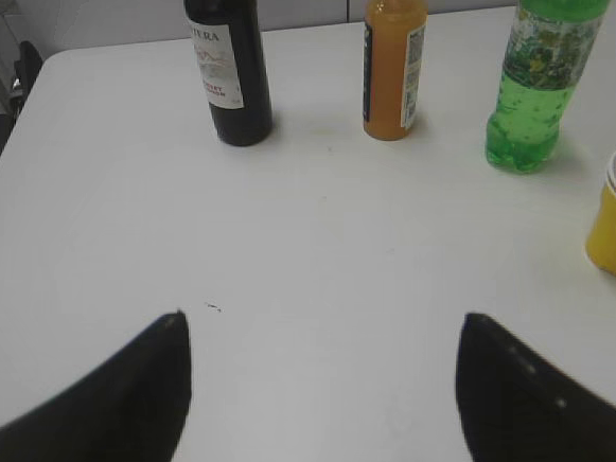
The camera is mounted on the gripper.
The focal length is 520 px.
3D dist the spot at pixel x=109, y=144 to the spot at pixel x=406, y=263: 324 mm.
dark bottle position in the image: x=227, y=60
